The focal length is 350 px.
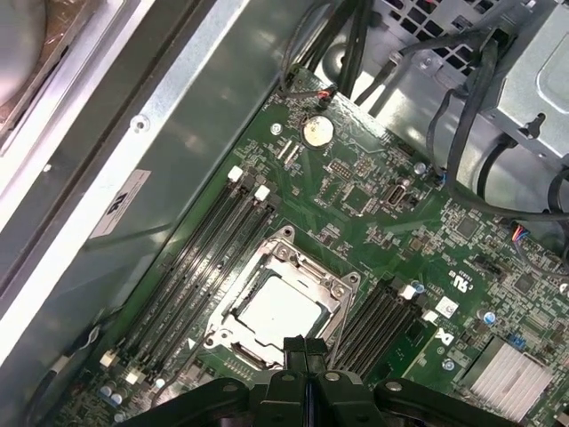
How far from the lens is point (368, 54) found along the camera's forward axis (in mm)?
254

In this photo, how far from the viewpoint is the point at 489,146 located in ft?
0.839

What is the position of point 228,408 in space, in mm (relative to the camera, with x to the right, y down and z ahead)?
(-16, 55, 101)

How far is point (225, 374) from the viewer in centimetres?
25.0

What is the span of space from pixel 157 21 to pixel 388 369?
235 mm

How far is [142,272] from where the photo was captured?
0.242 metres

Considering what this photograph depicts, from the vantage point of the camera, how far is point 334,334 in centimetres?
24.7

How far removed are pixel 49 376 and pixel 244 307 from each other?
0.118 metres

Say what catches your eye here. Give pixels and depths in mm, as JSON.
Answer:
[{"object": "metal-framed socket", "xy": [311, 262], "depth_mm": 240}, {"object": "cpu", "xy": [280, 311], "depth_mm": 240}]

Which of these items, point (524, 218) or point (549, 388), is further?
point (549, 388)

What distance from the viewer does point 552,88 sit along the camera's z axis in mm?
158

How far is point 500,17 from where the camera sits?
7.21 inches

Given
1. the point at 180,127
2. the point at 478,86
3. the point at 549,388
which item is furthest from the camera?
the point at 549,388

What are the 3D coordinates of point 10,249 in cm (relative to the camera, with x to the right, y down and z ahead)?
(-7.2, 0.8, 9.1)

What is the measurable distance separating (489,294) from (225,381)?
21.8cm

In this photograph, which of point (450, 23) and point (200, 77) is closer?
point (200, 77)

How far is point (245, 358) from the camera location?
243 mm

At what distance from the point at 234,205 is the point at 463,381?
207mm
